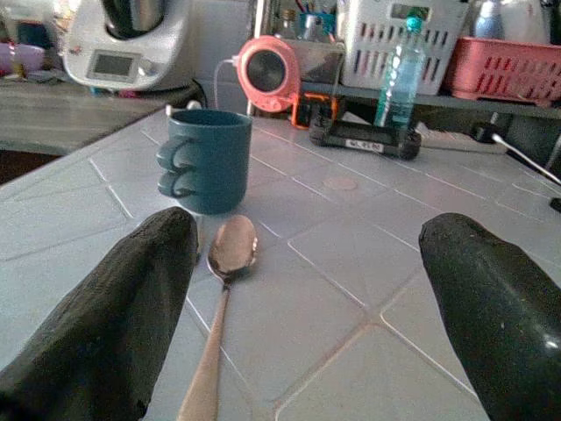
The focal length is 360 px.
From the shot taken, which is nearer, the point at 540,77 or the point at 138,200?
the point at 138,200

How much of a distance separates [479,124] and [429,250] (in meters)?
0.704

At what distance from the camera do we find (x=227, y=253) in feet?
0.880

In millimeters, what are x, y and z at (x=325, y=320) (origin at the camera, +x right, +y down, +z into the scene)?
(30, 77, 238)

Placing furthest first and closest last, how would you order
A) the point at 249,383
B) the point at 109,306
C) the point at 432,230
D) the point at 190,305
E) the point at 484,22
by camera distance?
the point at 484,22 > the point at 190,305 > the point at 249,383 > the point at 432,230 > the point at 109,306

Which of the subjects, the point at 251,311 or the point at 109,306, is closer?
the point at 109,306

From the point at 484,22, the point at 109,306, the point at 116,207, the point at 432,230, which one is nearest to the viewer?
the point at 109,306

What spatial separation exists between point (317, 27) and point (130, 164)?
0.572 metres

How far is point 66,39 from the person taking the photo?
33.88 inches

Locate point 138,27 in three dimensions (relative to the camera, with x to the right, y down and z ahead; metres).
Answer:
(-0.342, -0.428, 0.858)

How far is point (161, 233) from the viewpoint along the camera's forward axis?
0.266ft

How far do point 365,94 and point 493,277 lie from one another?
75.3cm

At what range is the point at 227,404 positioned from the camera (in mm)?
176

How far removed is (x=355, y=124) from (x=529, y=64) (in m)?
0.401

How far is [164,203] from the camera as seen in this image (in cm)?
35.8

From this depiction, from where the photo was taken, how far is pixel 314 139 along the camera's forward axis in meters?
0.615

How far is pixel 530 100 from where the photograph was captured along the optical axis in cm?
75.4

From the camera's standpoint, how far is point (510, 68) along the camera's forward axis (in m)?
0.724

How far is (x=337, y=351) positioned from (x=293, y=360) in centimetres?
2.9

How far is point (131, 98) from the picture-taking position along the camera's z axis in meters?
0.816

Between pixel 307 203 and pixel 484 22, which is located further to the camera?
pixel 484 22

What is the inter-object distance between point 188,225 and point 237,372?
0.436 ft

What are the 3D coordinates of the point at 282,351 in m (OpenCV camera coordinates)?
(0.002, 0.086, 0.211)
